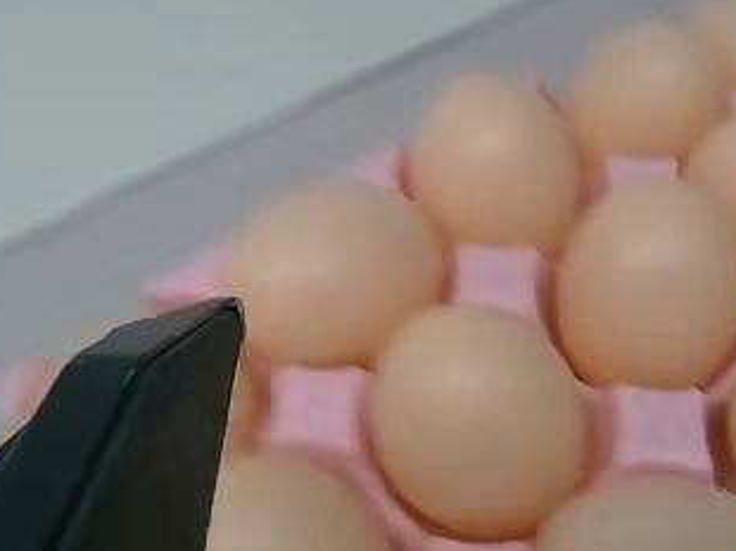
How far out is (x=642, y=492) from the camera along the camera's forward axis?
152 millimetres

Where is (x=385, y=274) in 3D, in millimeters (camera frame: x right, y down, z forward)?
(4, 0, 180)

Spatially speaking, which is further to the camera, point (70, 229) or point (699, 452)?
point (70, 229)

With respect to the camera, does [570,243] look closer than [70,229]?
Yes

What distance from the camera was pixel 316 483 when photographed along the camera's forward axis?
154 millimetres

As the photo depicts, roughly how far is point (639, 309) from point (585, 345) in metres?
0.01

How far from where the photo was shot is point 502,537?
161mm

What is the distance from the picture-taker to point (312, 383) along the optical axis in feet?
0.57

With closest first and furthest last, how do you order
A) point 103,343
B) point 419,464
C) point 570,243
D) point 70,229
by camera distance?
point 103,343 < point 419,464 < point 570,243 < point 70,229

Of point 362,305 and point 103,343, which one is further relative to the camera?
point 362,305

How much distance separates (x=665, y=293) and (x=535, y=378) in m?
0.03

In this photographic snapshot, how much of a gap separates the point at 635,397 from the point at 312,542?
2.67 inches

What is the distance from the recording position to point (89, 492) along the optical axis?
68mm

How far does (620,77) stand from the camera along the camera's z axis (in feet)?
0.73

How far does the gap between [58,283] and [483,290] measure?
0.11m

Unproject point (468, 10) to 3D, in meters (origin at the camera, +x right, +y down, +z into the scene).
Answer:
(0.034, -0.089, 0.311)

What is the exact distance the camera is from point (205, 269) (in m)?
0.21

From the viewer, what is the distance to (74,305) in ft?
0.77

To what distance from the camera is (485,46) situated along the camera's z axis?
0.985 feet

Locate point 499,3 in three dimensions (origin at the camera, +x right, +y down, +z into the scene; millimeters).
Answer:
(45, -92, 314)

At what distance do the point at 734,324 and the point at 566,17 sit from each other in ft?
0.54

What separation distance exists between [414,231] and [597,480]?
6.1 centimetres

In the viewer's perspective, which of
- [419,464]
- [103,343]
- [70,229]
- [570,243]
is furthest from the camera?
[70,229]
